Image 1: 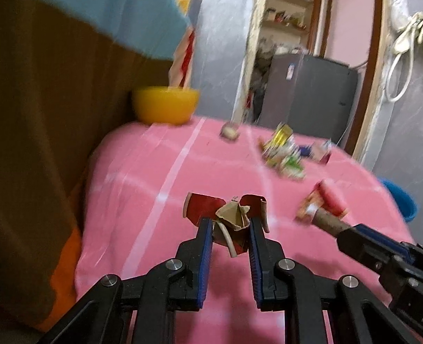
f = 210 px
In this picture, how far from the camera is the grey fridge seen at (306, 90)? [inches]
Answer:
45.7 in
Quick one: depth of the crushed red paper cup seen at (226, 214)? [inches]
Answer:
4.9 in
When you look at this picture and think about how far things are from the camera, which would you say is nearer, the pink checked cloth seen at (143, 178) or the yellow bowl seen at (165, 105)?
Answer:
the pink checked cloth
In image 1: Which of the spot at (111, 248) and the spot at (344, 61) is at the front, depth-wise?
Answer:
the spot at (111, 248)
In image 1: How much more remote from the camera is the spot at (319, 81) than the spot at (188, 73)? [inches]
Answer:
19.1 in
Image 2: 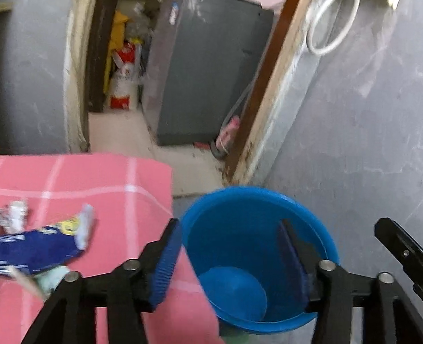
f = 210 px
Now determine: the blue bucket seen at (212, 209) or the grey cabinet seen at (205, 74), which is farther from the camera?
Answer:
the grey cabinet
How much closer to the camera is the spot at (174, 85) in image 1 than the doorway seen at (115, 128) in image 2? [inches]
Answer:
24.6 in
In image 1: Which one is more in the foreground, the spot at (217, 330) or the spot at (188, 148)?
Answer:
the spot at (217, 330)
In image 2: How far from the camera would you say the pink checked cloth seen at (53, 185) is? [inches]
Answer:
7.9 in
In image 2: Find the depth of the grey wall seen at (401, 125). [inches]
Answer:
16.6 in
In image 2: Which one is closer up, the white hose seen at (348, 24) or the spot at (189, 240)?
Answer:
the spot at (189, 240)
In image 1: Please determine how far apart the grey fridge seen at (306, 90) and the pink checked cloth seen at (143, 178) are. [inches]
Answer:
49.6 in
